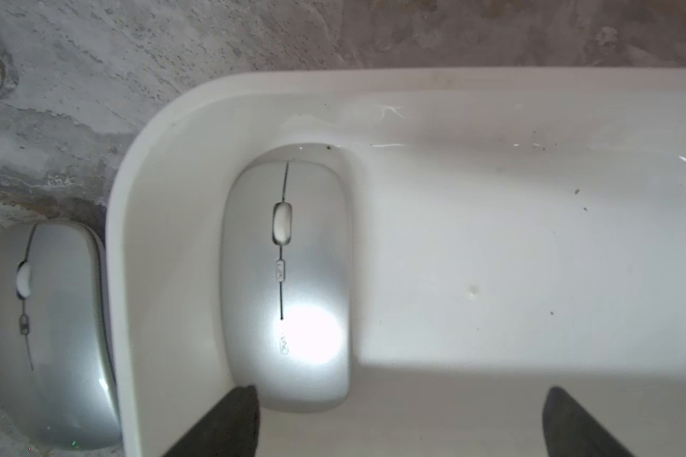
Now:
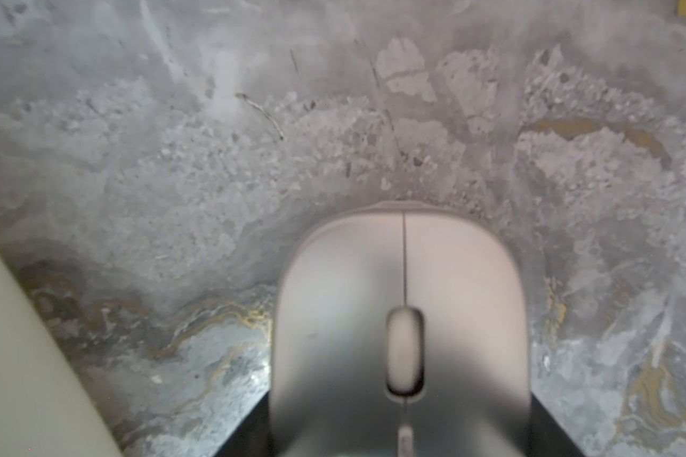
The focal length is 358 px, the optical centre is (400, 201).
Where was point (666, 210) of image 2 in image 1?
out of view
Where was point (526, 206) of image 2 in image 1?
out of view
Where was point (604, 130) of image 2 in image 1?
out of view
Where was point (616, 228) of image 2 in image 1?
out of view
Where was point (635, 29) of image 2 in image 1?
out of view
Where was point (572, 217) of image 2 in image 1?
out of view
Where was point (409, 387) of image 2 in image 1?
moved
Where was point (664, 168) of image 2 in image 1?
out of view
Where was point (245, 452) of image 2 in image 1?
on the gripper
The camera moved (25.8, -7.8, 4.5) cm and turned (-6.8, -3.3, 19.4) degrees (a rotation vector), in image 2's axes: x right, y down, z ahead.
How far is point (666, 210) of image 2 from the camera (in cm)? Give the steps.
In image 1: out of view, so can't triangulate
Depth by eye ≈ 9.8 cm
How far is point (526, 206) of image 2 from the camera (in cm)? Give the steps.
In image 1: out of view, so can't triangulate
Depth by eye ≈ 9.9 cm
